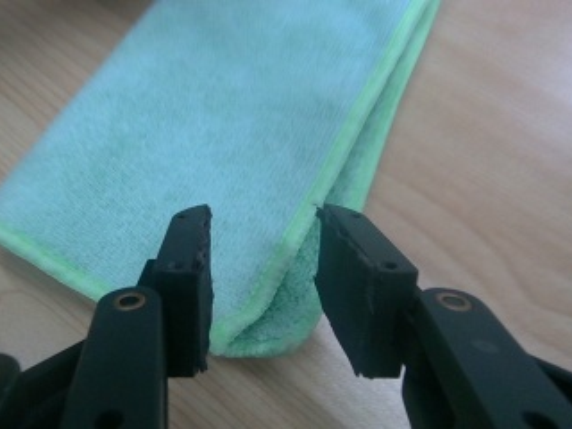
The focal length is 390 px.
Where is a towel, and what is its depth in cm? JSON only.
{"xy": [227, 117], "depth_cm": 17.0}
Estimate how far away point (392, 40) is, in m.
0.178
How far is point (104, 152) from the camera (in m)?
0.165
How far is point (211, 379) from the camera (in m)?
0.129
